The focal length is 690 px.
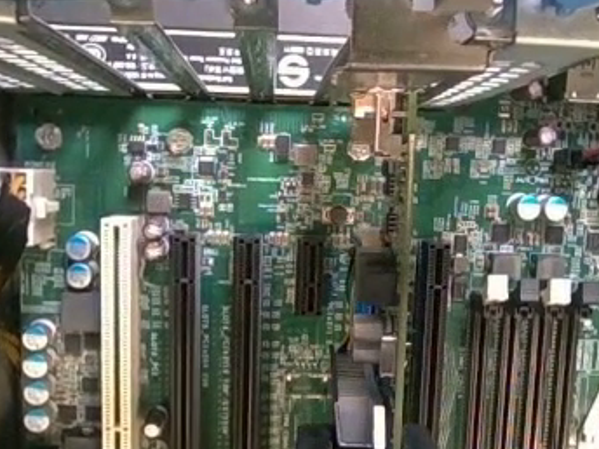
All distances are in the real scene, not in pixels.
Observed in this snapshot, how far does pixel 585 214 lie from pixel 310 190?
0.094 metres

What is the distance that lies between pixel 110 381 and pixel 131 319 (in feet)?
0.068

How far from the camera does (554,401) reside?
232 mm

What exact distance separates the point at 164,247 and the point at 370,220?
0.068 meters

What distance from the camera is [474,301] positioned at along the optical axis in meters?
0.229

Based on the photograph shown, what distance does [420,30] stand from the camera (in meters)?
0.119

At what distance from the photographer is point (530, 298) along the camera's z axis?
8.40 inches

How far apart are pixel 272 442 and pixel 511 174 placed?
0.122 metres

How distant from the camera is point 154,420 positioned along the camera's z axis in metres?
0.221

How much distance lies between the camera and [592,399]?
23.5 cm

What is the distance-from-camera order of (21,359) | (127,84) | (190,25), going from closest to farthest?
(190,25)
(127,84)
(21,359)

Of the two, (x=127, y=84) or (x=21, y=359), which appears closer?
(x=127, y=84)

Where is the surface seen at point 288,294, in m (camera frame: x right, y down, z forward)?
(-0.004, 0.024, 0.228)

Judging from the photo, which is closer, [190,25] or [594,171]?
[190,25]

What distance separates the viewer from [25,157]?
223 mm

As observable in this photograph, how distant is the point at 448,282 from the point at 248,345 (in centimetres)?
6.9

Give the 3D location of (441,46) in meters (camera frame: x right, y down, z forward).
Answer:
(0.025, -0.031, 0.122)

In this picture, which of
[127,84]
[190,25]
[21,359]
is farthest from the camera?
[21,359]

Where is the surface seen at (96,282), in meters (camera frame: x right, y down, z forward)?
(-0.066, 0.019, 0.223)

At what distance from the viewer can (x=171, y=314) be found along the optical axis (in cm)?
22.3

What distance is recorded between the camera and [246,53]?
0.146m

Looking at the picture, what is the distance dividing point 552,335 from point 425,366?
4.5cm
